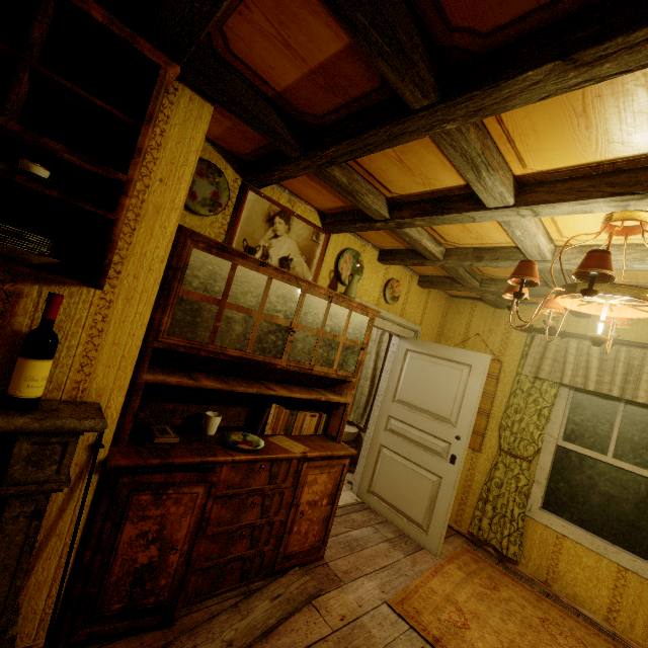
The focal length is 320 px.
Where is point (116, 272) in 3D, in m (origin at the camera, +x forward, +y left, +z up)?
(1.53, 0.97, 0.24)

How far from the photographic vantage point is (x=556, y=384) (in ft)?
11.4

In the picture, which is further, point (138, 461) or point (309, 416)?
point (309, 416)

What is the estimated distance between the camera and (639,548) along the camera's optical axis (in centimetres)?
293

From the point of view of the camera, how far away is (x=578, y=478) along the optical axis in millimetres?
3330

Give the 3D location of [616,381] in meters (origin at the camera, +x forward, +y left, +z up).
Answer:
(3.11, -2.80, -0.55)

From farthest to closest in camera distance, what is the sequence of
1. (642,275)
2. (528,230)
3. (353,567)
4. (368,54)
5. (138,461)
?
(353,567) > (642,275) > (528,230) > (138,461) > (368,54)

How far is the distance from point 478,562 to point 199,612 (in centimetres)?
285

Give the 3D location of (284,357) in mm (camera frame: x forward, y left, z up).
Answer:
(2281, 282, -239)

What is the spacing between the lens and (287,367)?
2396 mm

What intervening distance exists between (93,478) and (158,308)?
89 cm

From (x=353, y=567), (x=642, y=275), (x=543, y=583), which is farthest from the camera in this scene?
(x=543, y=583)

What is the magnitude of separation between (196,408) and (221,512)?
0.71 metres

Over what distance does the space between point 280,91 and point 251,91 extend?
15 centimetres

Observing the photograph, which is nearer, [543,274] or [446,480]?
[543,274]

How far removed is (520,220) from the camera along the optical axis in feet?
6.28

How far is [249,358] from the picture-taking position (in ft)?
6.97

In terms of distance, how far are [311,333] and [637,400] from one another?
10.1ft

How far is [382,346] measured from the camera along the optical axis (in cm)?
521

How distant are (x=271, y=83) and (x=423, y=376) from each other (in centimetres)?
317

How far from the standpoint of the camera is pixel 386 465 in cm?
386

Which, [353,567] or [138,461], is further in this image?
[353,567]

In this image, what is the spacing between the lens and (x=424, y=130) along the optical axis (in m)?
1.39
